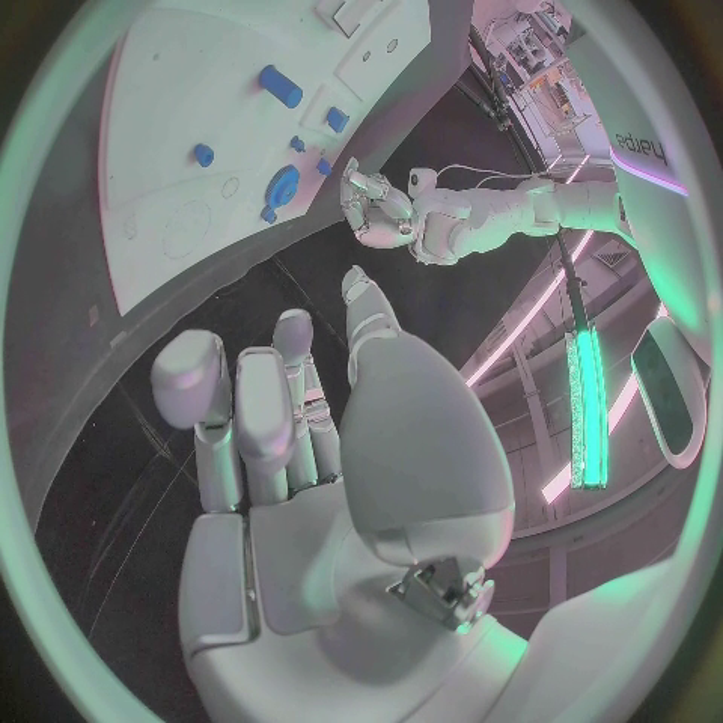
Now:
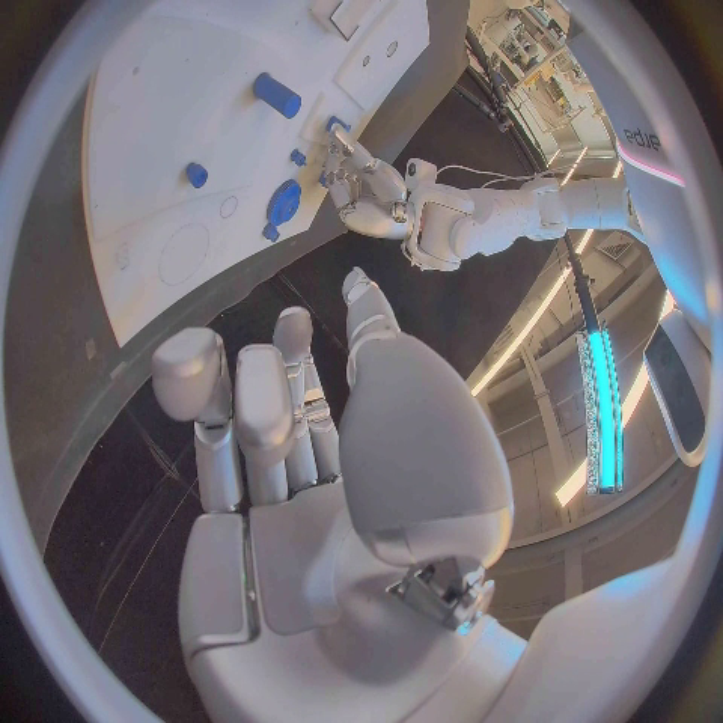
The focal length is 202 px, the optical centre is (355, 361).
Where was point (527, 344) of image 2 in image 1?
[520, 343]
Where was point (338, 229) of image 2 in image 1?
[334, 217]
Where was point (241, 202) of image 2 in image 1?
[243, 184]
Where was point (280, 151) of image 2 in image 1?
[281, 138]
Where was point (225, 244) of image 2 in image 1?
[225, 223]
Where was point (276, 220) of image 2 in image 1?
[274, 203]
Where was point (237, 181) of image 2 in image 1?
[240, 164]
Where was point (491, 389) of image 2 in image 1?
[482, 385]
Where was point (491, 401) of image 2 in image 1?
[482, 397]
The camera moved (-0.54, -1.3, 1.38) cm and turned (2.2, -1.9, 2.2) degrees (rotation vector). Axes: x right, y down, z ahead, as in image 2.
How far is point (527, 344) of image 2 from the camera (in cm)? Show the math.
Same point in image 1: (520, 343)
Lens distortion: too large to triangulate
Depth ≈ 197.2 cm
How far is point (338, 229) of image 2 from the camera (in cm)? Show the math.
Same point in image 1: (334, 217)
Lens distortion: too large to triangulate
Depth ≈ 61.5 cm
